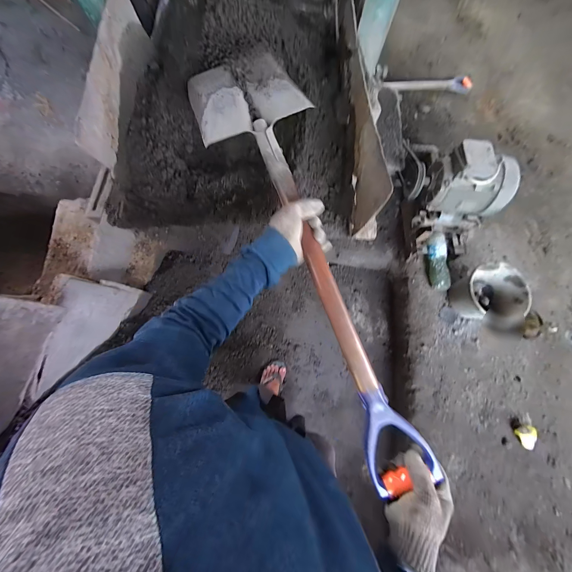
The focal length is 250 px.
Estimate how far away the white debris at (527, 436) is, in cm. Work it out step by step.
Edges: (528, 424), (528, 450)
Real span ≈ 11.2 cm
Apparent span = 450 − 424 = 26 px
Distance = focal length × real span ÷ apparent span = 250 × 11.2 ÷ 26 = 107.7 cm
